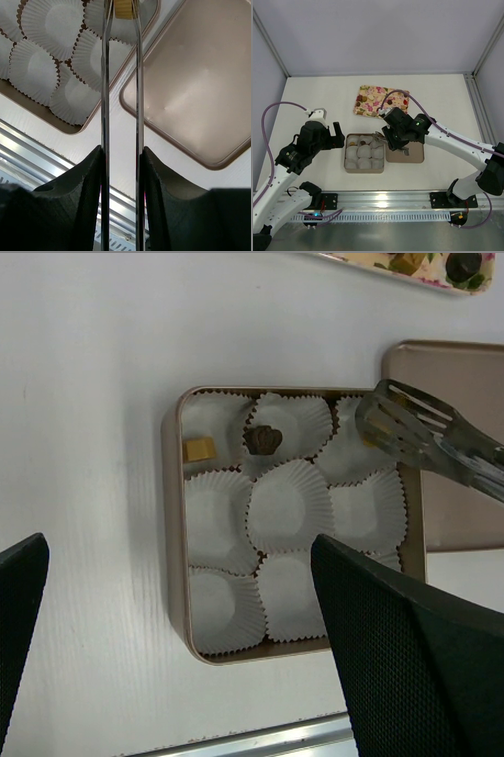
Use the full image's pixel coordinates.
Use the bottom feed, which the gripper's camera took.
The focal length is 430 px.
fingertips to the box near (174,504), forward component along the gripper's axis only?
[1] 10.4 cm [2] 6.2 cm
1
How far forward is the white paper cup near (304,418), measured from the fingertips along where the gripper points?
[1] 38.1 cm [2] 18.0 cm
2
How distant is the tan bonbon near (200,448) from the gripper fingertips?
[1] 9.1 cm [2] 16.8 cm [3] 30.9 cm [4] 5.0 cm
2
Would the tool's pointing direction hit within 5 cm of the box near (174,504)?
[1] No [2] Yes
1
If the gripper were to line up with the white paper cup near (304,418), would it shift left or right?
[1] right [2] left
1
